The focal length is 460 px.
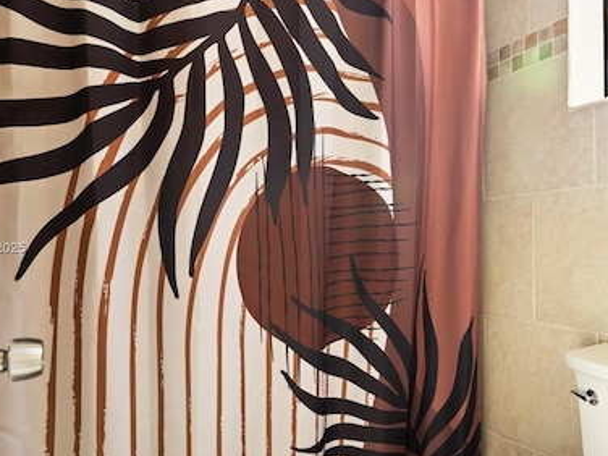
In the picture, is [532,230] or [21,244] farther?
[532,230]

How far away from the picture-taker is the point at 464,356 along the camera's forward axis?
137 centimetres

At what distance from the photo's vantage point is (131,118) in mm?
1046

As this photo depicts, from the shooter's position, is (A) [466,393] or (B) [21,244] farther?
(A) [466,393]

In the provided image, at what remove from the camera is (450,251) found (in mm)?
1375

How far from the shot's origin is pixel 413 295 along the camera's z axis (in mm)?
1320

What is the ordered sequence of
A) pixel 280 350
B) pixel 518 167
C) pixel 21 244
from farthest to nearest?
pixel 518 167 → pixel 280 350 → pixel 21 244

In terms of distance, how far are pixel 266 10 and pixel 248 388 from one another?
91cm

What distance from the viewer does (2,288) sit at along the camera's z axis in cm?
96

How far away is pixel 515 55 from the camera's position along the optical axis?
1382 millimetres

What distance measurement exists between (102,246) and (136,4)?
533mm

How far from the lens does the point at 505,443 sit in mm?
1361

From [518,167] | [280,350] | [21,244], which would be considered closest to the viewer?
[21,244]

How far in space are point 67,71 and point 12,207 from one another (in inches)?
11.7

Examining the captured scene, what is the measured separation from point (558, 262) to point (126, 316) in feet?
3.62

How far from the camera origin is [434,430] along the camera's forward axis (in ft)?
4.42

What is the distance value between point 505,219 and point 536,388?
51 centimetres

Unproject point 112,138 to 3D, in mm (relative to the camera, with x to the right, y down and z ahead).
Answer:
(-403, -188, 1029)

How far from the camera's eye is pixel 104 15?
3.37 ft

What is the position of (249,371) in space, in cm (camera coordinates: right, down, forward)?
(-13, 35, 111)

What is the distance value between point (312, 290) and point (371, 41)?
69 centimetres

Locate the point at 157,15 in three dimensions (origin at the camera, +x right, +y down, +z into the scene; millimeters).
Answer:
(-317, -465, 1072)

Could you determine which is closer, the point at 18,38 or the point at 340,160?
the point at 18,38
